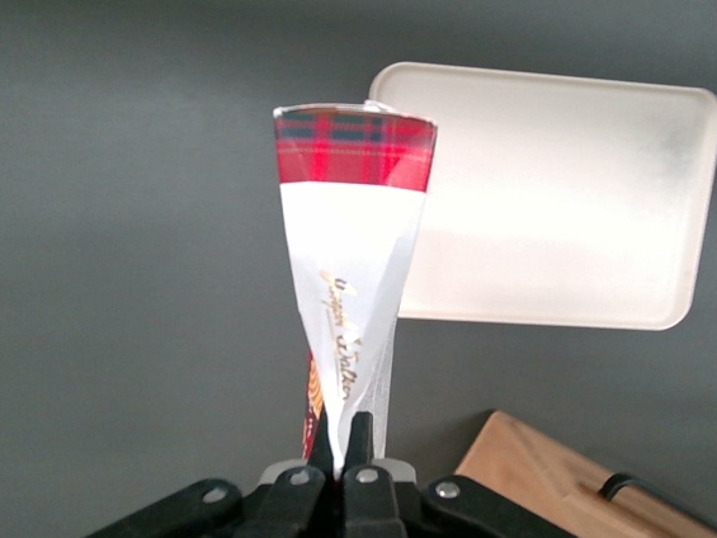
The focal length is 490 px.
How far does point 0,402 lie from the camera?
1.838 feet

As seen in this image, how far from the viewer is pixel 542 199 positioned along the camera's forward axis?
0.528 metres

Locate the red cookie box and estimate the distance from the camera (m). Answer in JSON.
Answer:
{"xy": [350, 258], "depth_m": 0.133}

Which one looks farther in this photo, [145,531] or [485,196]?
[485,196]

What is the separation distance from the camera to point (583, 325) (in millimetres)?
551

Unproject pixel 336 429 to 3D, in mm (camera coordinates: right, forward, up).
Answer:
(-6, 132, -43)

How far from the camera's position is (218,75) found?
505 millimetres

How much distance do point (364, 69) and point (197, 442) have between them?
45.2cm

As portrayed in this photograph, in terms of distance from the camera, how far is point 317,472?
118mm

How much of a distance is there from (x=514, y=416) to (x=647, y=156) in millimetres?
327

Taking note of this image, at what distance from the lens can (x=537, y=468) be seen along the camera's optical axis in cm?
44.8

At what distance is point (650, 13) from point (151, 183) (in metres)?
0.547

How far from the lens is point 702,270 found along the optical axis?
542 mm

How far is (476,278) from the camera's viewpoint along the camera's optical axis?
1.772ft

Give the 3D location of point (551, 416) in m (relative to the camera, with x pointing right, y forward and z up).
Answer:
(0.228, 0.569, -0.175)

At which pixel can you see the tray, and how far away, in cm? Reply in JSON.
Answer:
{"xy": [630, 220], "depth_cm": 53.2}

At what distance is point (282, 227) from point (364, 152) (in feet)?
1.332

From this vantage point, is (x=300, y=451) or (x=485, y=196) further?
(x=300, y=451)
